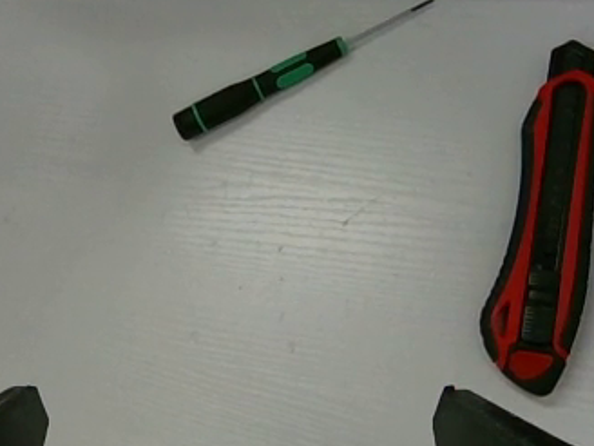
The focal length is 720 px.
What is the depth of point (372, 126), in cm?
36.0
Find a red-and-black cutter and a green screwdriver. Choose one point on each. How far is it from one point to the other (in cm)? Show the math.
Red-and-black cutter: at (533, 310), depth ≈ 30.2 cm
Green screwdriver: at (243, 96), depth ≈ 37.5 cm
Offset in the image plane ≈ 16.5 cm
Depth offset = 37.5 - 30.2 = 7.3 cm
Distance = √(offset in the image plane² + depth offset²) = √(16.5² + 7.3²) = 18.0 cm
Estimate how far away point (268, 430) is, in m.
0.35
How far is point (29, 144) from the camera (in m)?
0.43
